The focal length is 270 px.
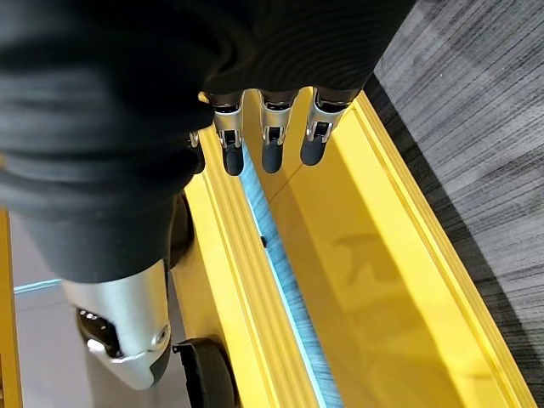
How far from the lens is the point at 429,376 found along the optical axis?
492 millimetres

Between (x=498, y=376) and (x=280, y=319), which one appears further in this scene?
(x=498, y=376)

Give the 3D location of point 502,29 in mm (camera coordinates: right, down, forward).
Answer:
(414, -321, 447)

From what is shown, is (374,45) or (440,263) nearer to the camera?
(374,45)

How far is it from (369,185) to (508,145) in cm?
25.2

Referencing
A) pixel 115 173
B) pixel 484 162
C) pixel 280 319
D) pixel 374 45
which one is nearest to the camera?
pixel 115 173

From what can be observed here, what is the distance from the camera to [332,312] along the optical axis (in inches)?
28.63

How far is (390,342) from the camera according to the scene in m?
0.556

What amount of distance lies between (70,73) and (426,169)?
2.319 ft

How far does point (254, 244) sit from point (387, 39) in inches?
8.83

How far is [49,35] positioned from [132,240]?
39mm

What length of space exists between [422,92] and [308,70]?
0.646 m

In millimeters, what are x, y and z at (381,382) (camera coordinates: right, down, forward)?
(277, 377, 615)

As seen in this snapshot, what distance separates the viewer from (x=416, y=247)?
1.445 ft

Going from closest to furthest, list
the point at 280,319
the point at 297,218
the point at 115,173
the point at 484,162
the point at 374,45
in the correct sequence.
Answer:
1. the point at 115,173
2. the point at 374,45
3. the point at 280,319
4. the point at 484,162
5. the point at 297,218

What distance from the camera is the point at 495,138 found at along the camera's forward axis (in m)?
0.493

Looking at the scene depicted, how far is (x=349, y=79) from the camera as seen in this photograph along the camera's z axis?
8.6 centimetres

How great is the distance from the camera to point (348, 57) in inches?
2.97

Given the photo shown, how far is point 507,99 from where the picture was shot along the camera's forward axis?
46.5 cm

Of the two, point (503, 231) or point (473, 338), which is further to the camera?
point (503, 231)

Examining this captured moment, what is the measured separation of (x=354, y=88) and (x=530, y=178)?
0.577 m

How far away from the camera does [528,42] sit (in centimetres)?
42.4

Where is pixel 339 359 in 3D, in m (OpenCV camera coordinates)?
(0.223, 0.397, 0.753)
